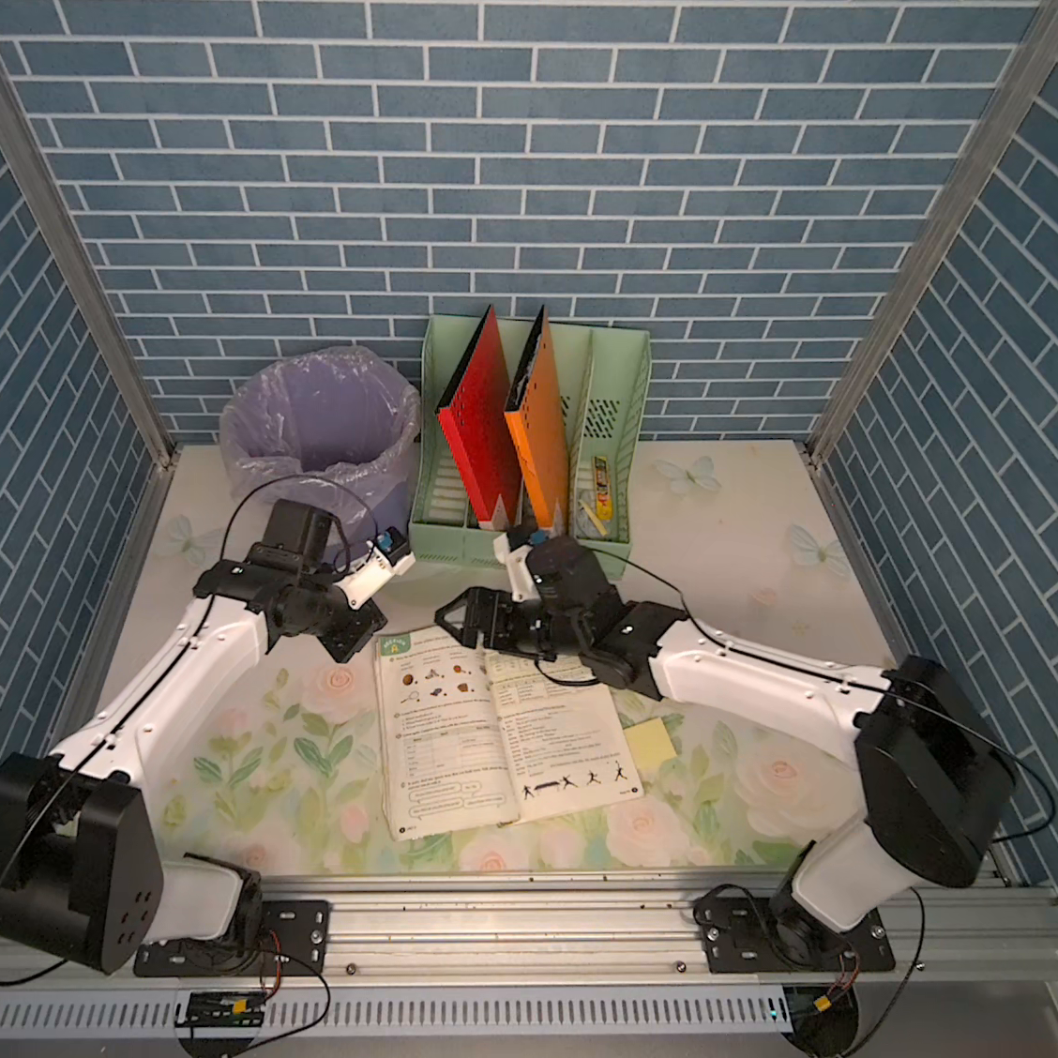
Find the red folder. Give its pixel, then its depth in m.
(478, 417), 0.873 m
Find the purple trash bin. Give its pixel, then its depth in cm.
(336, 426), 101.3 cm
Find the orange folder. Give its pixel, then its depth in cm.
(535, 416), 89.0 cm
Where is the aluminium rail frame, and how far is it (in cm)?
(491, 964), 74.0 cm
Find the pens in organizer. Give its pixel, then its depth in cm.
(601, 466), 119.0 cm
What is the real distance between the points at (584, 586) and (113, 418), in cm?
85.2
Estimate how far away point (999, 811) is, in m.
0.47
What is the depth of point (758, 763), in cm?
88.1
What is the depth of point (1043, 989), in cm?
73.1
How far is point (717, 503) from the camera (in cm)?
116.4
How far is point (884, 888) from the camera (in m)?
0.55
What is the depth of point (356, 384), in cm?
97.0
